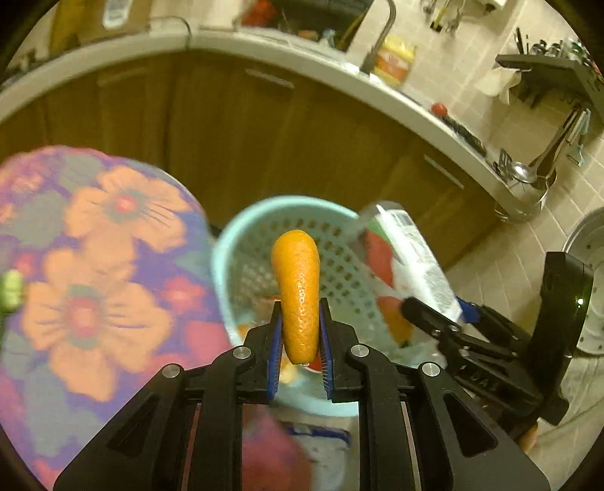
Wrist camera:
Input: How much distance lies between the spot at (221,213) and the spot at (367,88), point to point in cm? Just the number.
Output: 67.1
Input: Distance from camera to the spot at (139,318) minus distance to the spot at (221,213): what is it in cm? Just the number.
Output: -74.7
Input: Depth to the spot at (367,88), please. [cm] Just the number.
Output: 40.8
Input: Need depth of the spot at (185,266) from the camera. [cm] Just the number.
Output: 13.8
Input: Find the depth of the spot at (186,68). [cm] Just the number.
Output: 44.2
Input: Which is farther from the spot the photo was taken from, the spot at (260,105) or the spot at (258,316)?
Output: spot at (260,105)
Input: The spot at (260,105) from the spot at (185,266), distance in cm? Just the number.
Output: 54.8
